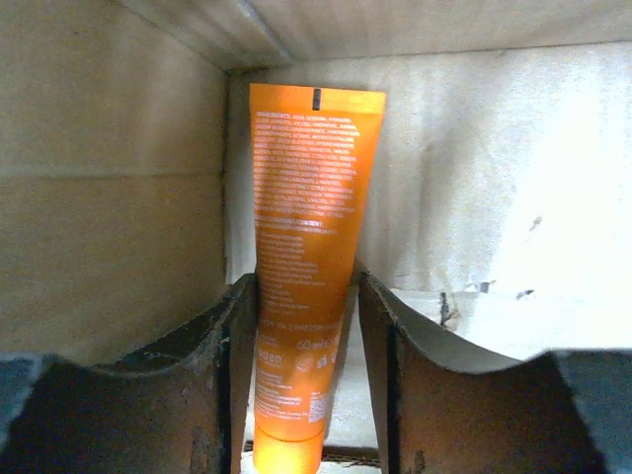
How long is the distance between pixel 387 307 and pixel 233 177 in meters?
0.077

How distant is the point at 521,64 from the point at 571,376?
11.7cm

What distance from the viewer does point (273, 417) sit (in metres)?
0.149

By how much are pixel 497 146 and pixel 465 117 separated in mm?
14

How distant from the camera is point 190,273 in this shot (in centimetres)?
12.9

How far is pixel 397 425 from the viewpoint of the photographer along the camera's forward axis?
8.1 centimetres

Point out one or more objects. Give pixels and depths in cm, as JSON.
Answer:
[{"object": "orange tube", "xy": [304, 227], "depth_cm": 12.6}]

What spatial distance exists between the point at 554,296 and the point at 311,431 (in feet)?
0.343

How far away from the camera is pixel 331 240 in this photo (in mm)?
128

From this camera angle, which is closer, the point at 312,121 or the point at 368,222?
the point at 312,121

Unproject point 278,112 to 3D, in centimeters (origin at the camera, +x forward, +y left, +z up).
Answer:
(11.8, 1.1, 3.8)

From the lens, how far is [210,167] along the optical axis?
136 mm

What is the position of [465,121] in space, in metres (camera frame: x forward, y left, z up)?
(0.127, -0.050, 0.038)

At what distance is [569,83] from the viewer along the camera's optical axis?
0.400 ft

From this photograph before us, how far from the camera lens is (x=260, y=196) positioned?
0.413ft

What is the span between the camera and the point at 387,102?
128 mm

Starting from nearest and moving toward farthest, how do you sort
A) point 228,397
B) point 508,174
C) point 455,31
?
point 228,397 < point 455,31 < point 508,174
